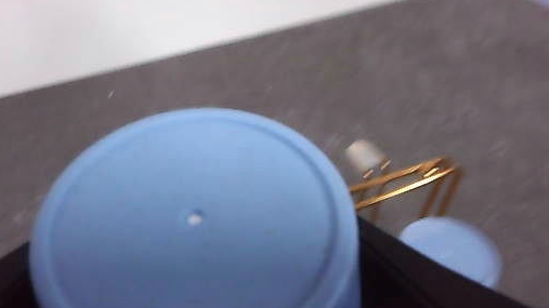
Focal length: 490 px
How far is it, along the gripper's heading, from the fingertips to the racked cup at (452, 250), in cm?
15
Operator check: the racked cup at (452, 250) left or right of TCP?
right
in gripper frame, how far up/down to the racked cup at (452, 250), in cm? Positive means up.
-11
